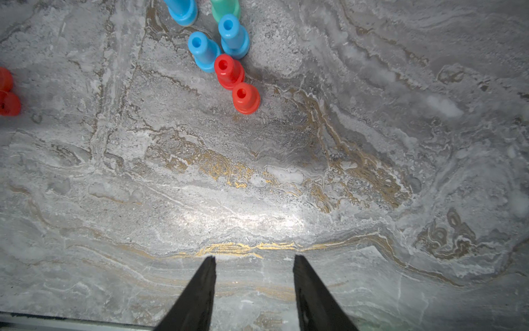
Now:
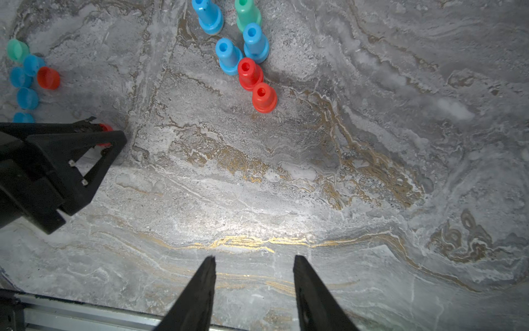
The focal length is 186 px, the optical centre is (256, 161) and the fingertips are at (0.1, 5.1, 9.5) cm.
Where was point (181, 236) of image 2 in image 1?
[165, 246]
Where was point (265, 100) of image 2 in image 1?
[246, 102]
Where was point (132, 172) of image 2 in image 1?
[106, 181]
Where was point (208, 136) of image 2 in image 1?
[187, 140]
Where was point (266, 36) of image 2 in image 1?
[245, 28]
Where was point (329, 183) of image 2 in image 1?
[317, 186]
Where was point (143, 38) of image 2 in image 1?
[106, 29]
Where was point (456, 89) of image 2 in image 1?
[446, 85]
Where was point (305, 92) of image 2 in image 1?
[290, 90]
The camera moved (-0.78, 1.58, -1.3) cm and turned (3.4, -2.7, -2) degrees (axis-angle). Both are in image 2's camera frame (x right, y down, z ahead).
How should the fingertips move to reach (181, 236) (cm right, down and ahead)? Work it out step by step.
Match in image 1: (165, 246)
Lens distortion: small
Without the rotation = (165, 246) rotated by (-3.4, 2.7, 2) degrees = (170, 254)
Parallax in y = 254 - 236 = 18 px
Pixels from centre = 254 - 161 = 93 px
Depth = (focal length * move down - pixels from centre * move ahead) / parallax = (186 * 1.58 - 93 * (-1.3)) / 18 = (293.88 - (-120.9)) / 18 = 414.78 / 18 = 23.0 cm
Right of the camera: about -9.3 cm
Down from the camera: about 8.7 cm
Offset = (right, down, depth) - fingertips = (-9.3, 8.7, 23.0) - (0.1, 5.1, 9.5) = (-9.4, 3.6, 13.5) cm
Between the fingers? no
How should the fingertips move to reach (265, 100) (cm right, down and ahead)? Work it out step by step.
Match in image 1: (246, 102)
Lens distortion: small, but non-square pixels can throw off triangulation
Depth by eye: about 17.1 cm
Right of the camera: about 0.8 cm
Down from the camera: about -5.2 cm
Offset = (right, down, depth) - fingertips = (0.8, -5.2, 17.1) - (0.1, 5.1, 9.5) = (0.7, -10.3, 7.6) cm
Between the fingers? no
